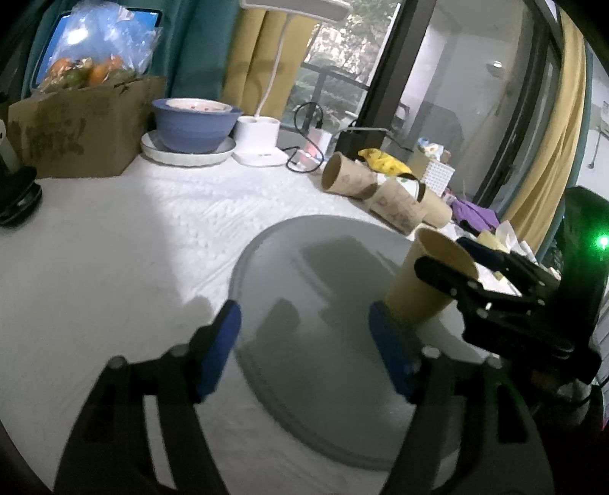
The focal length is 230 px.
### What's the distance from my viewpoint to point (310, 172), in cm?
43.9 cm

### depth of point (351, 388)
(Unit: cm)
14.1 cm

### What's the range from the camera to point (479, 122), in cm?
68.3 cm

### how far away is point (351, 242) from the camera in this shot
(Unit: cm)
29.3 cm

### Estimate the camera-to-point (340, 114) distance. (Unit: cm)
58.7 cm

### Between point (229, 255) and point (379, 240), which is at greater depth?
Point (379, 240)

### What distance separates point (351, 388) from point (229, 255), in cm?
15.5 cm

